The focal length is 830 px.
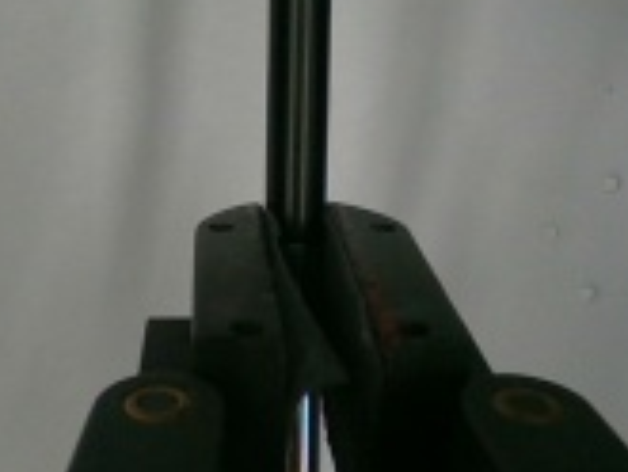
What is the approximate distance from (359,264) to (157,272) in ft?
0.267

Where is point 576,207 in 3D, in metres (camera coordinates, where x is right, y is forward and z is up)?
(0.051, 0.171, 0.006)

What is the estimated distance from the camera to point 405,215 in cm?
16.8

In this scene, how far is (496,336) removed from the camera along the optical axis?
0.578 feet

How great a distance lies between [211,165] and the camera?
16.2 cm

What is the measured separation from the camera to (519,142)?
16.7 cm

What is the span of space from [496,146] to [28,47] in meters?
0.093

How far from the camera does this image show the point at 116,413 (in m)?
0.071

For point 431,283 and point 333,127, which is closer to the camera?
point 431,283

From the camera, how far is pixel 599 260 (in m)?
0.174

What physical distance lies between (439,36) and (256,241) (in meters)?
0.079

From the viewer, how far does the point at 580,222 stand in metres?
0.172

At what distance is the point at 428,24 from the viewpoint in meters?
0.160

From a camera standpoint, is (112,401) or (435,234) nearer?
(112,401)

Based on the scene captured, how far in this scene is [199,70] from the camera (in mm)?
158

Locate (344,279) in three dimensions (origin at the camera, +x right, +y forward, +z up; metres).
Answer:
(0.003, 0.095, -0.005)

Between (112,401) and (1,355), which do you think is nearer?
(112,401)

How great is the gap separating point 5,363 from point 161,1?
81 millimetres

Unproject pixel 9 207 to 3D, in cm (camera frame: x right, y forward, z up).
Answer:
(-6.1, 16.1, 0.6)

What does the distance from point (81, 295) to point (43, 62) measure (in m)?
0.047
